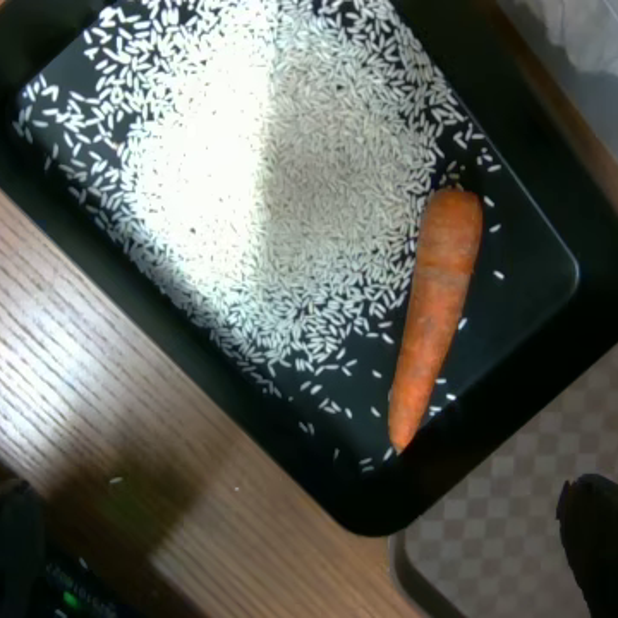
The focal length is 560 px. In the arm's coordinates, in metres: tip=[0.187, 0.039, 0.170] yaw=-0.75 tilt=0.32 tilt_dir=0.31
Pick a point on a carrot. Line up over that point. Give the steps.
Carrot: at (452, 229)
Where the gripper would land: (236, 312)
Offset right in the image: about 0.094 m
Offset up in the image: about 0.041 m
Image right, in the arm's axes = (cos(yaw), sin(yaw)) = (cos(-0.75), sin(-0.75)) = (0.732, -0.682)
Image up, in the arm's axes = (-sin(yaw), cos(yaw)) = (0.682, 0.732)
Move = offset right * image right + offset up * image up = 0.094 * (0.732, -0.682) + 0.041 * (0.682, 0.732) = (0.097, -0.034) m
New position = tip + move = (0.187, 0.039) + (0.097, -0.034) = (0.284, 0.005) m
Distance to move = sqrt(0.097^2 + (-0.034)^2) = 0.103 m
Lined up before moving (within 0.02 m)? 0.103 >= 0.02, so no
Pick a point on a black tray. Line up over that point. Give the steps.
Black tray: at (543, 327)
Where the gripper would land: (236, 312)
Offset right in the image: about 0.160 m
Offset up in the image: about -0.010 m
Image right, in the arm's axes = (cos(yaw), sin(yaw)) = (cos(-0.75), sin(-0.75)) = (0.732, -0.682)
Image up, in the arm's axes = (-sin(yaw), cos(yaw)) = (0.682, 0.732)
Move = offset right * image right + offset up * image up = 0.160 * (0.732, -0.682) + (-0.010) * (0.682, 0.732) = (0.110, -0.116) m
New position = tip + move = (0.187, 0.039) + (0.110, -0.116) = (0.297, -0.077) m
Distance to move = sqrt(0.110^2 + (-0.116)^2) = 0.160 m
Lined up before moving (within 0.02 m)? 0.160 >= 0.02, so no
